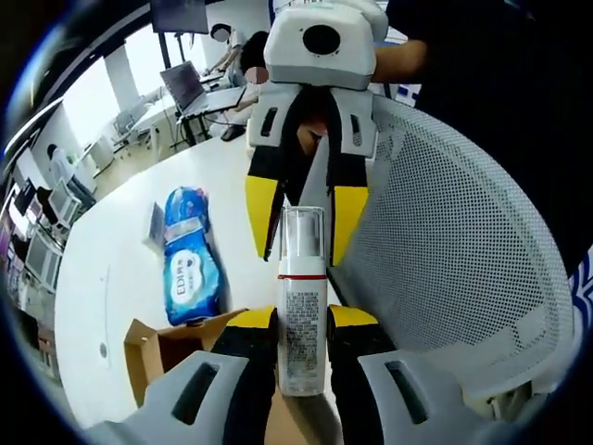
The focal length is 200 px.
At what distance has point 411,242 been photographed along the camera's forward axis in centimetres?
20.9

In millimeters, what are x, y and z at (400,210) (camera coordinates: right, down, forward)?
(118, -12, 218)

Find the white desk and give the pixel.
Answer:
[111,278]

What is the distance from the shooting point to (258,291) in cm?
31.3

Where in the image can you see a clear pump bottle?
(301, 306)

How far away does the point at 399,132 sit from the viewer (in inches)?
7.86

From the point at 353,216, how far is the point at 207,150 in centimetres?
67.5

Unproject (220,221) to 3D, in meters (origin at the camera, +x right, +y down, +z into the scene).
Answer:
(-0.187, 0.000, 0.411)

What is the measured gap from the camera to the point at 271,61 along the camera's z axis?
0.100 m

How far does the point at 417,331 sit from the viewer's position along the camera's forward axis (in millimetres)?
193

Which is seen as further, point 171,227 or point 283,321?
point 171,227

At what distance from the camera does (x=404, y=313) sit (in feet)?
0.713

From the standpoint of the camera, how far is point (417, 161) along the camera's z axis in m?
0.189

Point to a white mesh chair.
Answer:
(463, 250)

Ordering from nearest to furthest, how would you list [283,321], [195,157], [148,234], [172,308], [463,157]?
[283,321] < [463,157] < [172,308] < [148,234] < [195,157]

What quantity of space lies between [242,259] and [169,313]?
177 millimetres

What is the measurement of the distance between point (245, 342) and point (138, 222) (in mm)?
598

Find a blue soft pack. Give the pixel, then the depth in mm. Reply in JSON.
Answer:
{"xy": [190, 260], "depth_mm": 315}

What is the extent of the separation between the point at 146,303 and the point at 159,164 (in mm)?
575

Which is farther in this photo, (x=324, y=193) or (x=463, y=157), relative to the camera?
(x=324, y=193)

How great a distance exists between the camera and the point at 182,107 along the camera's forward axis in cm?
60.5
